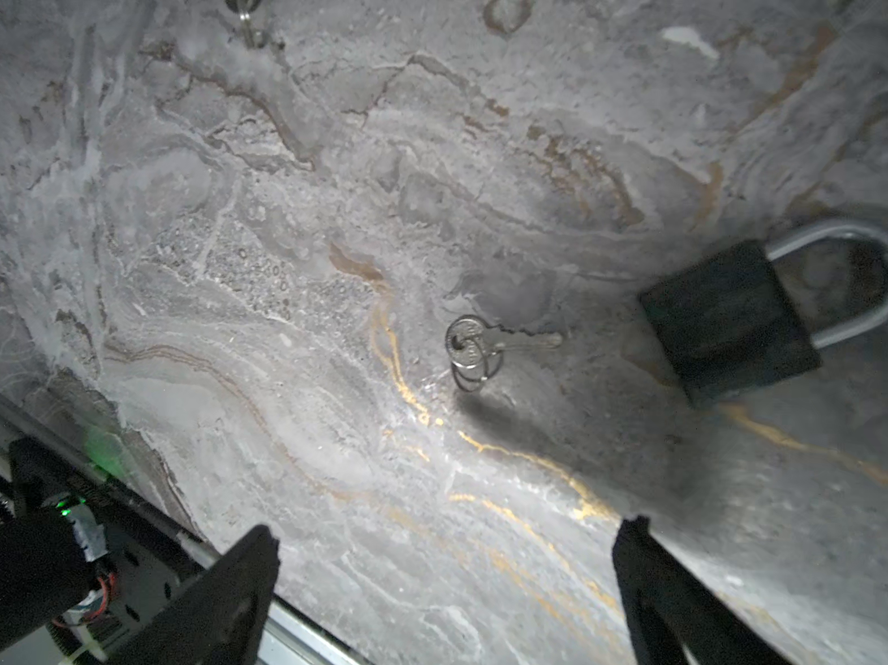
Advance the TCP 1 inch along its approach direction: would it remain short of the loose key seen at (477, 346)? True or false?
True.
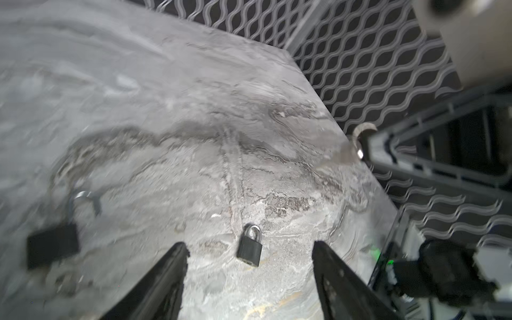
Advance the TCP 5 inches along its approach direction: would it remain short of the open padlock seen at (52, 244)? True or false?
False.
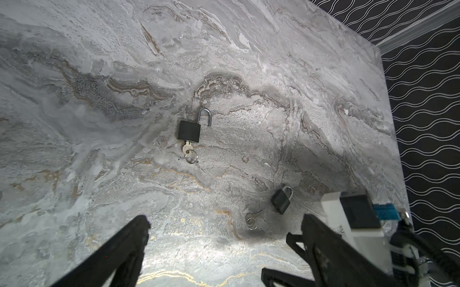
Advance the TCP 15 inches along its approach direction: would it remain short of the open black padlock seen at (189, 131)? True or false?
False.
